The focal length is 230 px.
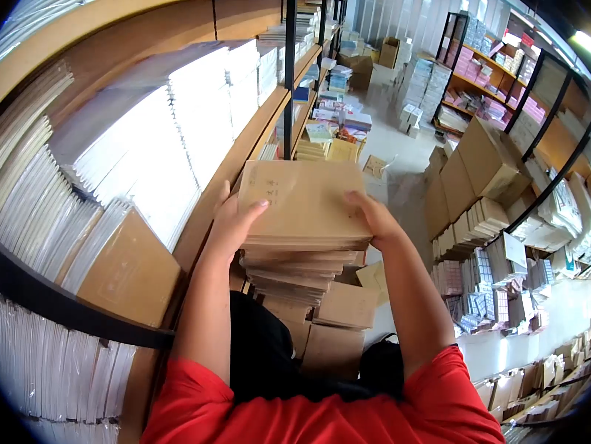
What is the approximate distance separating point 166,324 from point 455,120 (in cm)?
277.6

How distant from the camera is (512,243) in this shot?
825 mm

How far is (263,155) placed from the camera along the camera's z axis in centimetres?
84.3

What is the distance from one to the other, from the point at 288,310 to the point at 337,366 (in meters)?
0.350

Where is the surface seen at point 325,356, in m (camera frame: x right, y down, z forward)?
(0.129, 0.599, 0.876)

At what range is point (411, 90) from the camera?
1.808 m

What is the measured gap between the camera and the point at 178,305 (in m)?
0.351

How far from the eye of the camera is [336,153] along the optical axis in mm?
1431

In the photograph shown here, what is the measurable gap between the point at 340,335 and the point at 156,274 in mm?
845

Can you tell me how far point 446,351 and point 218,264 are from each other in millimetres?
396

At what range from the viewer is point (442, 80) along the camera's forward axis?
1566 millimetres

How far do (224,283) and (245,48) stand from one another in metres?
0.538

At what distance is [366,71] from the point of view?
7.243 ft

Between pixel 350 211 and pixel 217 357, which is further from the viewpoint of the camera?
pixel 350 211

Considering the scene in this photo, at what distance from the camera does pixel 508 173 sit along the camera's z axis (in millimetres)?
766

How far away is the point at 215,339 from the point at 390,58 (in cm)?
436.7

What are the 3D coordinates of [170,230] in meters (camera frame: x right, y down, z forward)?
(-0.231, 0.019, 0.374)

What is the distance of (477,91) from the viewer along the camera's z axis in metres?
1.610

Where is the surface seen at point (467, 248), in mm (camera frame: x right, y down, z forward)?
(1052, 180, 1088)
